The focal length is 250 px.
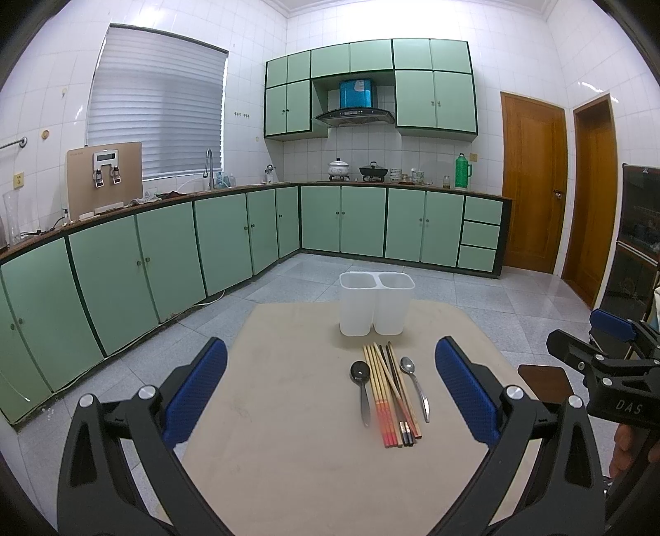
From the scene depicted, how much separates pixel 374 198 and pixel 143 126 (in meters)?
2.147

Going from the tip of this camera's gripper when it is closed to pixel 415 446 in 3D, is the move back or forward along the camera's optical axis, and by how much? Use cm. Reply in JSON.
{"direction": "forward", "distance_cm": 13.9}

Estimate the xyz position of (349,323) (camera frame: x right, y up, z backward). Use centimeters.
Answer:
(3.8, -10.8, -51.2)

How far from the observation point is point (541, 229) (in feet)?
6.921

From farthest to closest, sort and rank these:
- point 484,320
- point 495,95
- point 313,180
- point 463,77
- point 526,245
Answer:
point 313,180, point 526,245, point 495,95, point 463,77, point 484,320

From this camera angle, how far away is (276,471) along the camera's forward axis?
0.238m

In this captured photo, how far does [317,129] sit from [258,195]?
1.196m

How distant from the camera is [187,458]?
230 millimetres

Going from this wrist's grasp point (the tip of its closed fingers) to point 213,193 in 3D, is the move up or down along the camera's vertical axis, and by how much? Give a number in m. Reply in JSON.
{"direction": "up", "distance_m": 0.561}

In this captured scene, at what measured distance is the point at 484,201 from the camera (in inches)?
74.26

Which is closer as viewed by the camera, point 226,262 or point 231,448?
point 231,448

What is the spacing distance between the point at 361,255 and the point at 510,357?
5.785 ft

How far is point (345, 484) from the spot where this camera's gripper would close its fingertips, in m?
0.242

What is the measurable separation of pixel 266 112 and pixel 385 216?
1874 mm

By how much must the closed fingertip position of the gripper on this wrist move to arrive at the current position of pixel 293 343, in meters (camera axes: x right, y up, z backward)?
(-0.078, -0.115, -0.373)

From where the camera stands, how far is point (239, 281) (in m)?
1.921

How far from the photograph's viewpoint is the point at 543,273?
2.185 m

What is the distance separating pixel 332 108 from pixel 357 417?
10.322ft

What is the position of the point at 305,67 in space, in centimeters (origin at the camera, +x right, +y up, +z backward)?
(-28.9, 224.7, -213.0)

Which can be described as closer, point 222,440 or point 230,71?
point 222,440

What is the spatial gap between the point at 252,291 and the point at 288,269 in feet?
1.707

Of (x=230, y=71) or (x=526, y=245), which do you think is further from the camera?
(x=526, y=245)

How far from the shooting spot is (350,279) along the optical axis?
1.748ft

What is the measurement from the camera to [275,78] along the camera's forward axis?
2296 mm

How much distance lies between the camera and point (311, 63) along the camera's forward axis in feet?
6.847

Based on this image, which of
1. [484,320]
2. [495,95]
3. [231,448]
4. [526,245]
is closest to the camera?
[231,448]

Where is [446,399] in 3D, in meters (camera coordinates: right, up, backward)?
(0.188, -0.212, -0.344)
